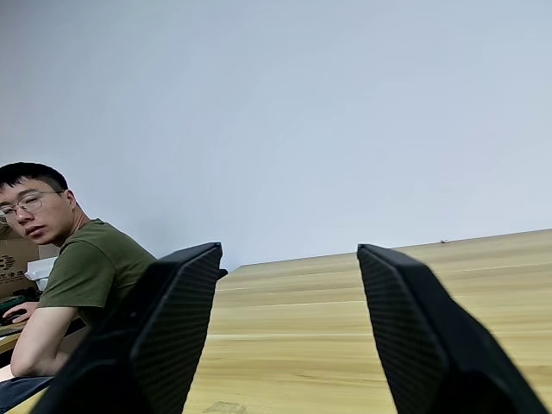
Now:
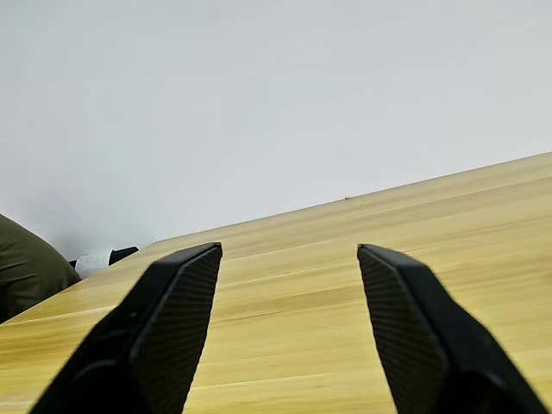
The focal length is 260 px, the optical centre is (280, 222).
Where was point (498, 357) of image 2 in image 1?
on the gripper
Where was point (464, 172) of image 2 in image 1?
out of view
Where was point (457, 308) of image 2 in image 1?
on the gripper
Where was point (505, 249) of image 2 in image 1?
out of view
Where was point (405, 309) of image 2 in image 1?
on the gripper
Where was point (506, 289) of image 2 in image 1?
out of view
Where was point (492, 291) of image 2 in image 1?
out of view
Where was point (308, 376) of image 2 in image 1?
out of view
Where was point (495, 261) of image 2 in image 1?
out of view
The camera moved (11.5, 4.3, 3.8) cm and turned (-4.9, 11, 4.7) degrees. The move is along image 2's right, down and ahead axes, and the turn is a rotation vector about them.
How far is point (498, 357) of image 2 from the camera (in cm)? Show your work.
In image 1: it moves with the camera, so can't triangulate
Depth ~ 4.8 cm
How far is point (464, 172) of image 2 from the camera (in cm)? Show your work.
In image 1: out of view, so can't triangulate
Depth ~ 71.2 cm
